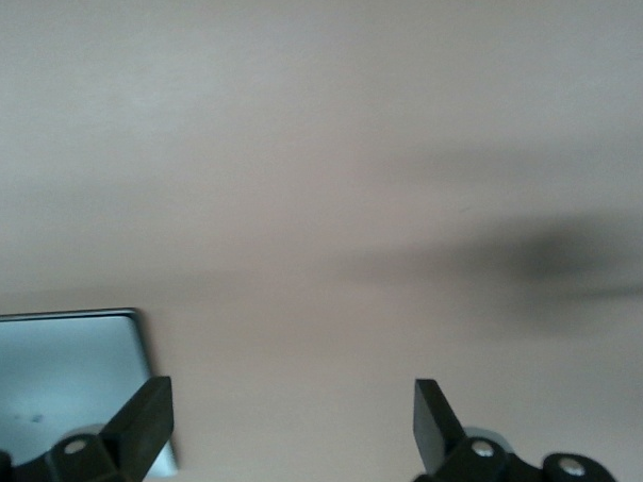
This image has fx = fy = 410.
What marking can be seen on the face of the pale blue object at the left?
It has a small dark smudge near its lower part.

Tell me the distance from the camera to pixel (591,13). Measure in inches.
~12.6 inches

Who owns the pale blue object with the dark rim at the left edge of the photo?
I can't tell who owns it from a photo.

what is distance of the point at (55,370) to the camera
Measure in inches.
~17.3 inches

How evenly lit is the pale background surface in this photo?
It is unevenly lit, with a soft, blurry dark shadow on the right side.

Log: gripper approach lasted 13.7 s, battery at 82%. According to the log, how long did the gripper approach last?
13.7 s

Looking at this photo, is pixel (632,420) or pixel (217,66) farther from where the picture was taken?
Pixel (632,420)

